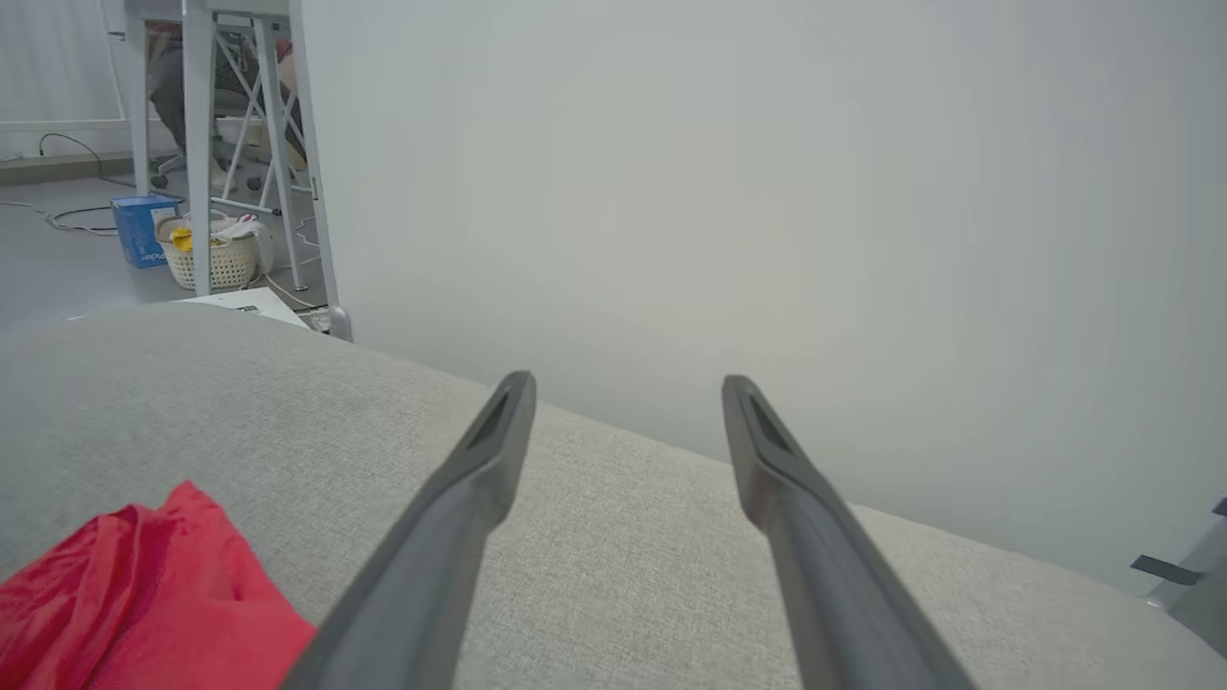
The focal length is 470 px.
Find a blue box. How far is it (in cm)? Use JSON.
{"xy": [138, 212], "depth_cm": 125.1}
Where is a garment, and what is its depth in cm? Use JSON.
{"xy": [147, 607], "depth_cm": 17.9}
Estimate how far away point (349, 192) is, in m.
0.66
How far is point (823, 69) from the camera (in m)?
0.39
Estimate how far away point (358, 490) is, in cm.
28.7
